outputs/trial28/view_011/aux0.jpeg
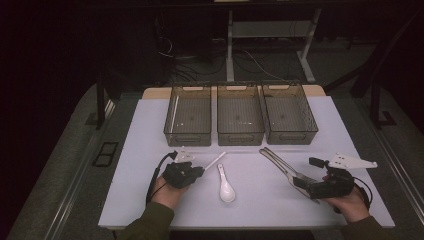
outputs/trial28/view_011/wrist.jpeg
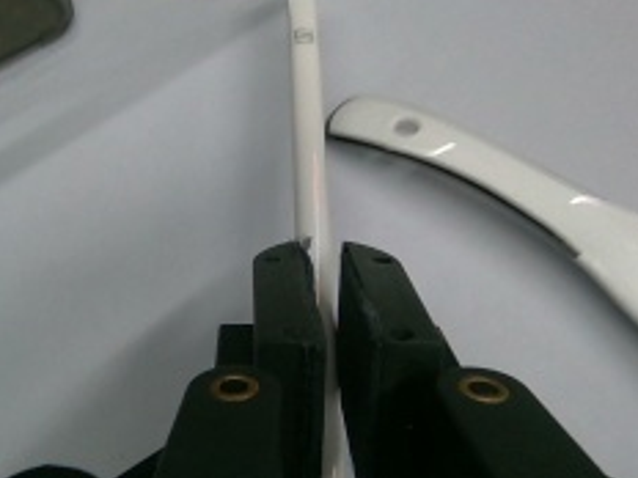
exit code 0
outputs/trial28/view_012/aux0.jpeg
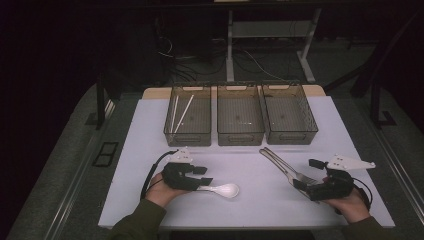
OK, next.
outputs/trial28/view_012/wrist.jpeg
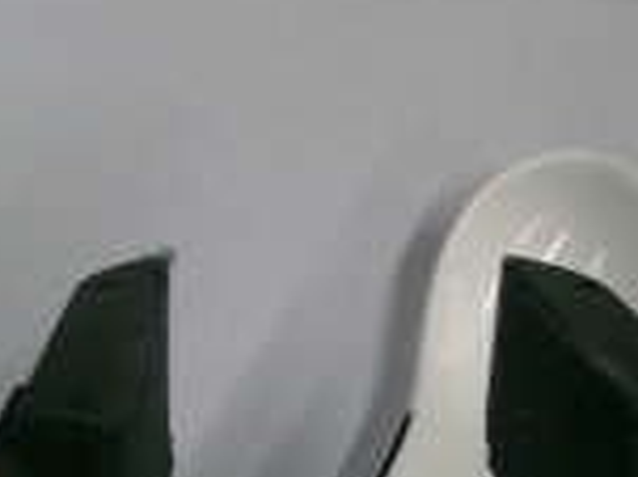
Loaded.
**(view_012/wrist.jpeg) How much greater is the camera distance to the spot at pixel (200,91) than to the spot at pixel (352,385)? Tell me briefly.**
Just about 0.032 meters.

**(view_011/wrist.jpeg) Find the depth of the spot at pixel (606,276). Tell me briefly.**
I'd say 0.144 meters.

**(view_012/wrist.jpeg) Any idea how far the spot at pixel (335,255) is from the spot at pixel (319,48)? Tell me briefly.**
Best guess: 0.058 meters.

